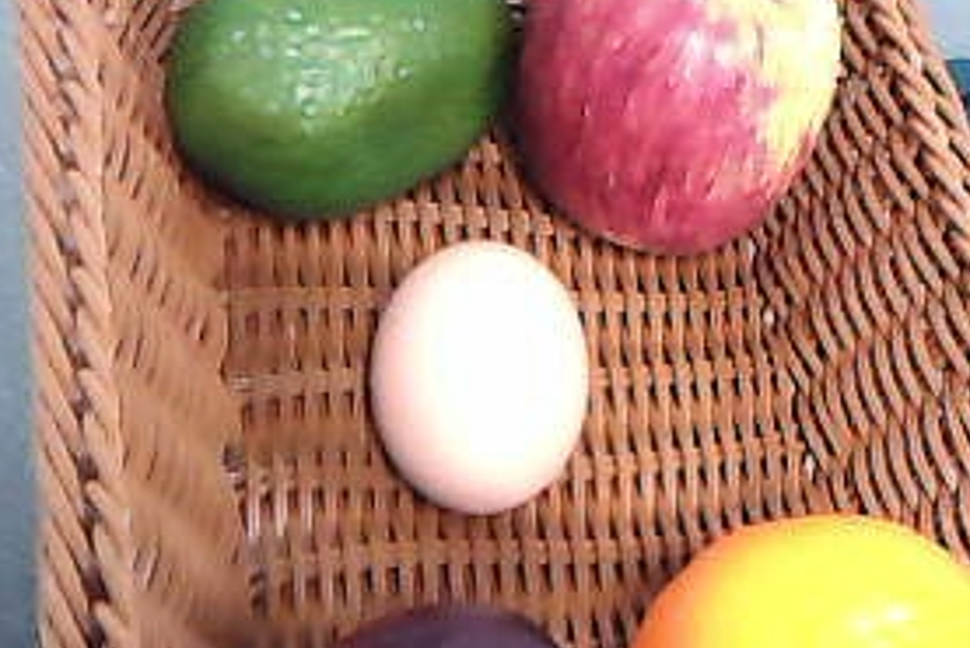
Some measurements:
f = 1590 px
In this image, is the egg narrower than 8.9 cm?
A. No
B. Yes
B
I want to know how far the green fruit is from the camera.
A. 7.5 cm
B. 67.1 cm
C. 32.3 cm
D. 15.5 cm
C
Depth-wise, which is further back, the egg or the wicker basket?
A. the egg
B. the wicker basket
B
